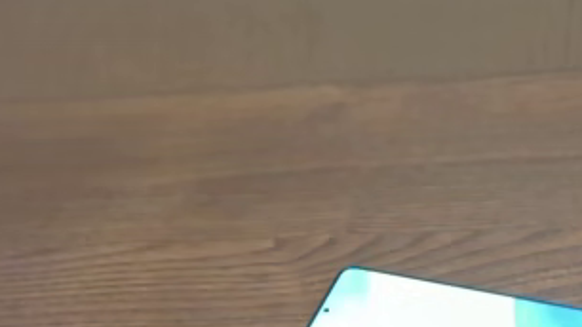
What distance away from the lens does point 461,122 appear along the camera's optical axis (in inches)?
20.27

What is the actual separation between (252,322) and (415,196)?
150 millimetres

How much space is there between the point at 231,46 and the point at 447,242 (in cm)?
32.9

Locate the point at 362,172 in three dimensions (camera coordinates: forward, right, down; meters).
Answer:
(0.469, 0.055, 0.006)

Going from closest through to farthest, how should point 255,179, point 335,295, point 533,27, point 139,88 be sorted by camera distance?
point 335,295 → point 255,179 → point 533,27 → point 139,88

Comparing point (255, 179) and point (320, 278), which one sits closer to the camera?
point (320, 278)

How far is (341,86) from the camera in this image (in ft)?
2.020

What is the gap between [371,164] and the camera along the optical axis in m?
0.476

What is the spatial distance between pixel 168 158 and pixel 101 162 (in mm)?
56

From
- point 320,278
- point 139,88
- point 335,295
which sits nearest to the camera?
point 335,295

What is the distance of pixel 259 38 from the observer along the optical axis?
0.613 meters

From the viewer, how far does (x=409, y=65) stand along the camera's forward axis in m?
0.602

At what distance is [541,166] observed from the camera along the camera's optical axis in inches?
17.35

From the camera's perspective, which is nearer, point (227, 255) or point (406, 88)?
point (227, 255)

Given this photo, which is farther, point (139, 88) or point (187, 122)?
point (139, 88)

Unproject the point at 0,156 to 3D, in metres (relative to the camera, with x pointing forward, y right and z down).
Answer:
(0.579, -0.246, -0.006)

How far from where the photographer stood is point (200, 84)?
0.644 meters

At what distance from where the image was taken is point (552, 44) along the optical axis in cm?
56.9

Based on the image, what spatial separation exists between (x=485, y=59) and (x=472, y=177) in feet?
0.637

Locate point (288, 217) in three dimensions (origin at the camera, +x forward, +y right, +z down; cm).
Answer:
(43.1, 0.0, 3.7)

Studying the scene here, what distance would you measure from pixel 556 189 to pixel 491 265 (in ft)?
0.315

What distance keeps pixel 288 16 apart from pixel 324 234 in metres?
0.266

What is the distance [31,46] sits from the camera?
0.652 m
